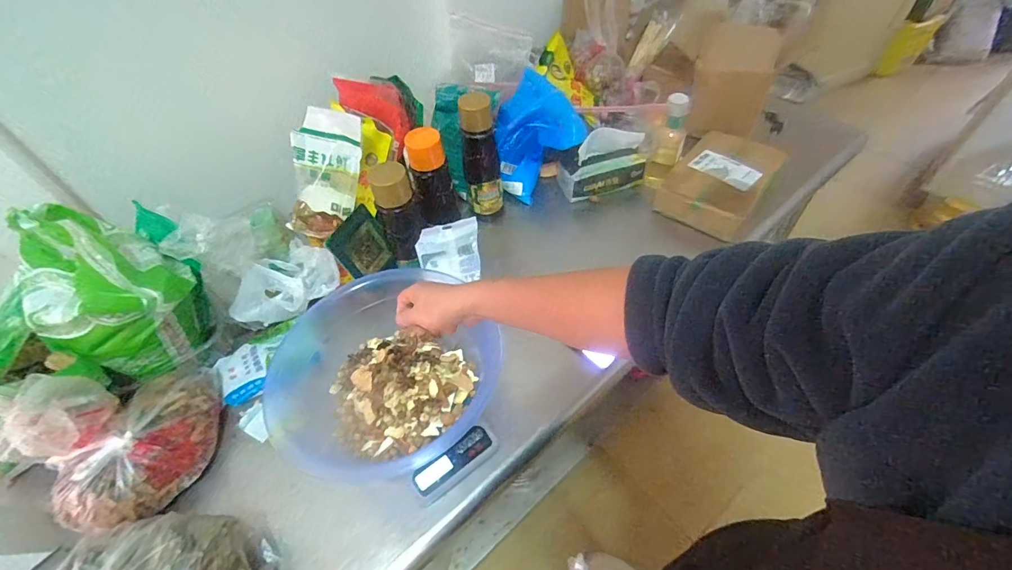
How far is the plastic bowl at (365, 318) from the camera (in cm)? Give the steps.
Opposite edges: (265, 378), (499, 378)
Real size ≈ 33.8 cm
Size in pixels = 499 - 265 = 234 px
Focal length ≈ 440 px
Depth = focal length · real size / size in pixels = 440 · 33.8 / 234 = 63.6 cm
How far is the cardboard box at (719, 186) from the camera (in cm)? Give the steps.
Opposite edges: (745, 138), (689, 227)
Real size ≈ 20.9 cm
Size in pixels = √((745 - 689)² + (227 - 138)²) = 105 px
Depth = focal length · real size / size in pixels = 440 · 20.9 / 105 = 87.6 cm
